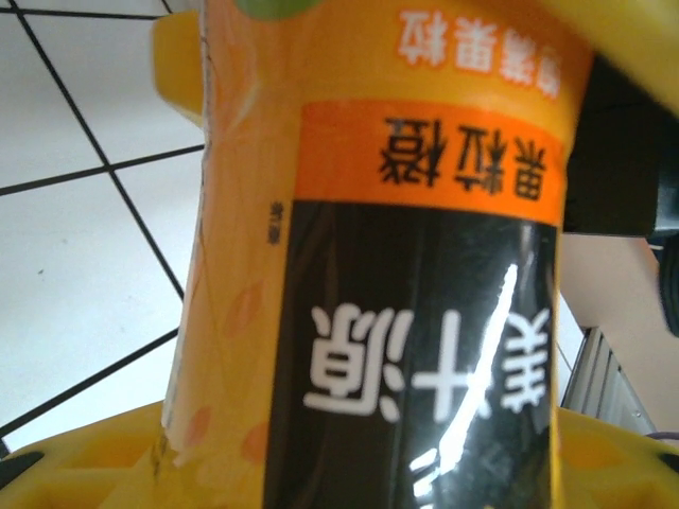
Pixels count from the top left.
1. Give me the range from the camera to the spot at (22, 55). Answer in centimeters.
22.6 cm
2. What distance is the spot at (85, 298) from the camera at? Answer in centimeters.
20.7 cm
3. Where along the depth axis is the spot at (634, 151), counting from the camera? Answer in centimeters.
7.6 cm
